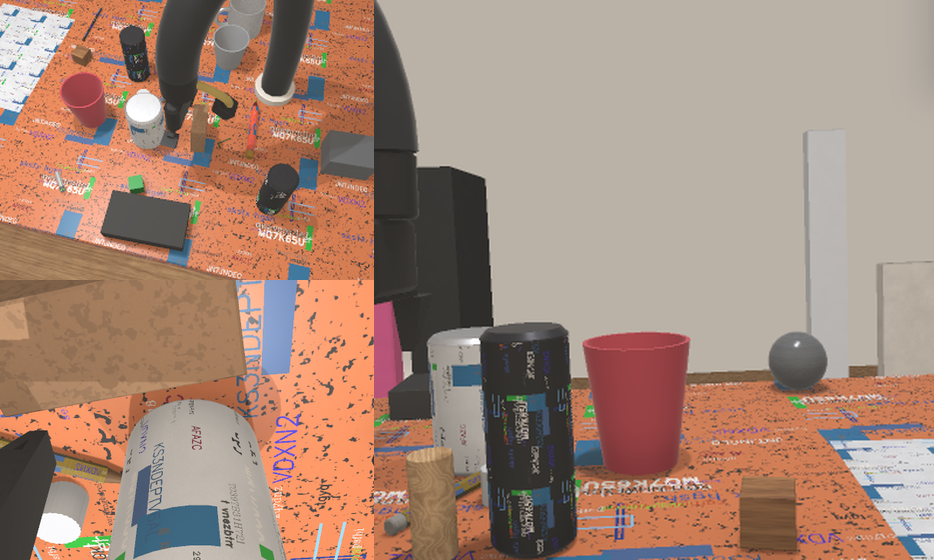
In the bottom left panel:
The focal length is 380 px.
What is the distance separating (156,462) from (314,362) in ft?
0.305

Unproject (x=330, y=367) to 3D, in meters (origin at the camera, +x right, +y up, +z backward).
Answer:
(0.072, 0.027, -0.189)

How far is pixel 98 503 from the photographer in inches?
9.81

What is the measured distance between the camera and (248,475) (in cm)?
16.2

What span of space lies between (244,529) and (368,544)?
188 mm

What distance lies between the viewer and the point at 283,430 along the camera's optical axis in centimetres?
21.4

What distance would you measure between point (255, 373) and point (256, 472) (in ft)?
0.170

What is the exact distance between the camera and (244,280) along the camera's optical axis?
0.163 metres

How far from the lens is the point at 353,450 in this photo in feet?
0.734

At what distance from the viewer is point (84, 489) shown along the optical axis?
24.0 cm

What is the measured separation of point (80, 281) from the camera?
0.083 metres

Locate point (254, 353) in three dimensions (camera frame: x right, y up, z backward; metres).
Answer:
(0.033, 0.032, -0.184)

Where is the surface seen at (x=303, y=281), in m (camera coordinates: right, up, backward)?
(0.051, 0.061, -0.163)

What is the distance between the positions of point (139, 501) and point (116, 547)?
0.019 m

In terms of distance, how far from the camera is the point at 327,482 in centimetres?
23.9

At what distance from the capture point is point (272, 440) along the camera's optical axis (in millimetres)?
218

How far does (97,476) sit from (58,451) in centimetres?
2.8
